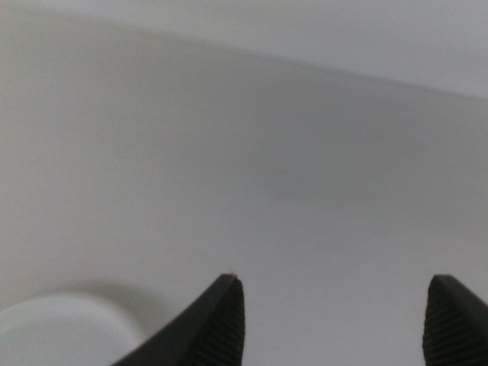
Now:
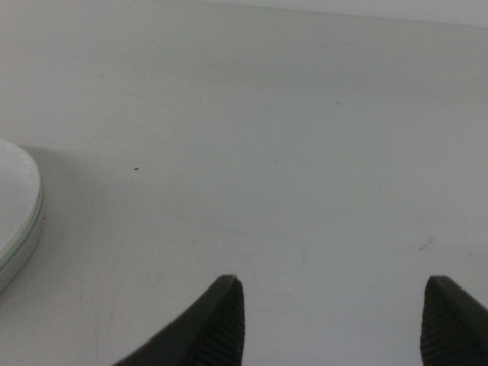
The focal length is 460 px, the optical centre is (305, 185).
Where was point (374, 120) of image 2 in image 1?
[415, 264]
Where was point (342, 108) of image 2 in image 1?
[388, 244]
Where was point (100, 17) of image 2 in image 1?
[167, 89]
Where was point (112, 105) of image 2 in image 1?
[193, 233]
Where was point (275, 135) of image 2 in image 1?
[330, 281]
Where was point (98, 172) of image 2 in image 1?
hidden
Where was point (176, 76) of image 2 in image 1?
[243, 191]
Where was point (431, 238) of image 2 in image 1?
out of view
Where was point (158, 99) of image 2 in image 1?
[231, 226]
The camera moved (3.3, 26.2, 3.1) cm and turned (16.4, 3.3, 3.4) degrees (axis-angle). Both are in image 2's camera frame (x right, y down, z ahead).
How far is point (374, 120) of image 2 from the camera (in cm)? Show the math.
In image 1: (415, 264)
Lens distortion: small
With the camera's turn undone = (415, 264) rotated by (-16.4, -3.3, -3.4) degrees = (405, 402)
Disparity in y = 402 - 120 = 282 px
Pixels from centre = 402 - 185 = 217 px
Depth = (focal length * move down - pixels from centre * move ahead) / disparity = (460 * 26.2 - 217 * 3.1) / 282 = (12052 - 672.7) / 282 = 11379.3 / 282 = 40.4 cm
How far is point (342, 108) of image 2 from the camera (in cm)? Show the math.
In image 1: (388, 244)
Lens distortion: small
With the camera's turn undone = (388, 244) rotated by (-16.4, -3.3, -3.4) degrees = (374, 381)
Disparity in y = 381 - 108 = 273 px
Pixels from centre = 381 - 185 = 196 px
Depth = (focal length * move down - pixels from centre * move ahead) / disparity = (460 * 26.2 - 196 * 3.1) / 273 = (12052 - 607.6) / 273 = 11444.4 / 273 = 41.9 cm
